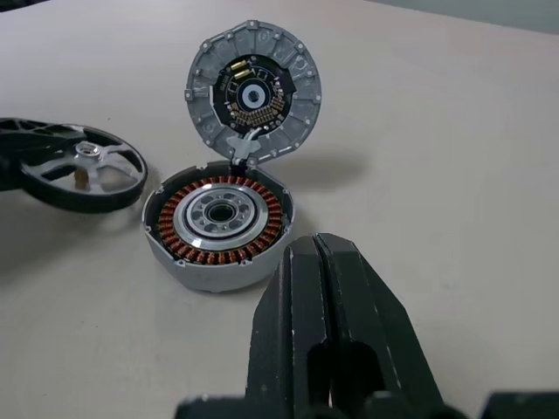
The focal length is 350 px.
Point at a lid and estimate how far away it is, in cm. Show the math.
Location: (253, 92)
Opposite edges: (226, 31), (281, 154)
Size in the image = √((281 - 226)² + (154 - 31)²) = 135 px
Actual size ≈ 8.6 cm
Distance = focal length × actual size / size in the image = 350 × 8.6 / 135 = 22.3 cm
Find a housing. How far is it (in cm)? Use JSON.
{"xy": [218, 218], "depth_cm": 21.1}
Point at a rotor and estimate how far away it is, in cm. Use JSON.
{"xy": [84, 167], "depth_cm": 23.3}
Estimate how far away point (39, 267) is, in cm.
20.5
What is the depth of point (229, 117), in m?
0.237
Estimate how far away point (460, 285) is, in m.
0.201
